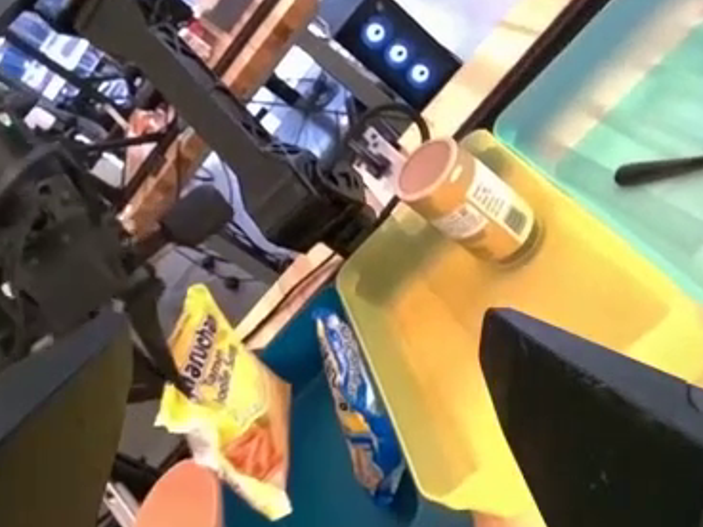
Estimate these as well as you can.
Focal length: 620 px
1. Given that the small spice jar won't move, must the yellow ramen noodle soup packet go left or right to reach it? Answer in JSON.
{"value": "right"}
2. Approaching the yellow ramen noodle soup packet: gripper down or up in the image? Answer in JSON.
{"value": "down"}
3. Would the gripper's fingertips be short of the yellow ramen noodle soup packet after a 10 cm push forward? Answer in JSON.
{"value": true}
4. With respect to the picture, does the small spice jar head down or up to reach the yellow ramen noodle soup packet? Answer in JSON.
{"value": "down"}
